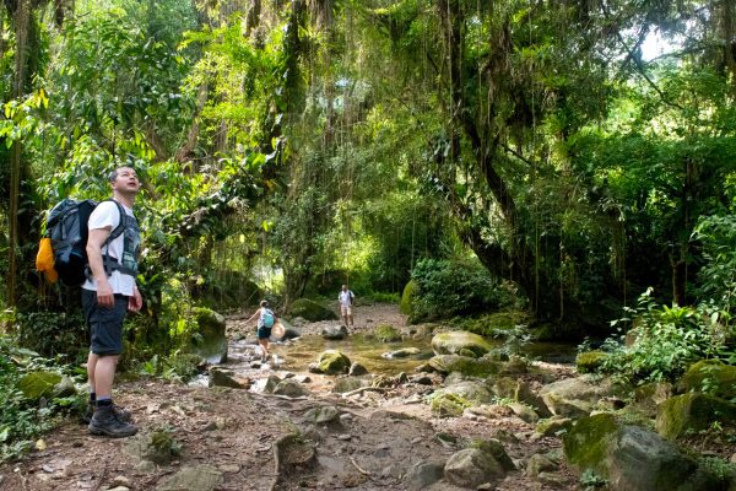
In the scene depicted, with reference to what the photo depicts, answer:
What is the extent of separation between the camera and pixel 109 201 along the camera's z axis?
146 inches

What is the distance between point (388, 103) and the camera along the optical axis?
12.3 metres

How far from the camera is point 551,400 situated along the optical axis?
7.09 metres

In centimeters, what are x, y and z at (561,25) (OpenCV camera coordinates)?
(283, -322, 869)

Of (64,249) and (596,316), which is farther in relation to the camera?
(596,316)

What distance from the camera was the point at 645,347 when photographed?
7.16 m

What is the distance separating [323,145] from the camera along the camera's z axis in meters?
16.7

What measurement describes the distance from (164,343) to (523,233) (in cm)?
828

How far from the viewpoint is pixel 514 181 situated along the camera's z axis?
12156mm

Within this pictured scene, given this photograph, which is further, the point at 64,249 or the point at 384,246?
the point at 384,246

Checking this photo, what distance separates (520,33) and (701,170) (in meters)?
3.69

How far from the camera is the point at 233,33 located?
1070 cm

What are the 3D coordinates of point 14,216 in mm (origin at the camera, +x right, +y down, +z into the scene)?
(-3496, -285, 5867)

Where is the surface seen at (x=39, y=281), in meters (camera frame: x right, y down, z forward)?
(-3.27, 0.36, 5.92)

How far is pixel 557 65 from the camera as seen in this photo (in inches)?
361

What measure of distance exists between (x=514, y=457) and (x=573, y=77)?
647cm

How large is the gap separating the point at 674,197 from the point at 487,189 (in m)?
3.65

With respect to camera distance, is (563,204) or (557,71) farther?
(563,204)

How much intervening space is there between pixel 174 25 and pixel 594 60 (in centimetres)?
1225

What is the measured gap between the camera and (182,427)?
161 inches

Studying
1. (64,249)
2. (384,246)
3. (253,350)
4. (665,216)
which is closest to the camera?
(64,249)

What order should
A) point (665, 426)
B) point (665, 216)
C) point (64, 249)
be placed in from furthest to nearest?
point (665, 216), point (665, 426), point (64, 249)

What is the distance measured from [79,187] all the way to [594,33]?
703 cm
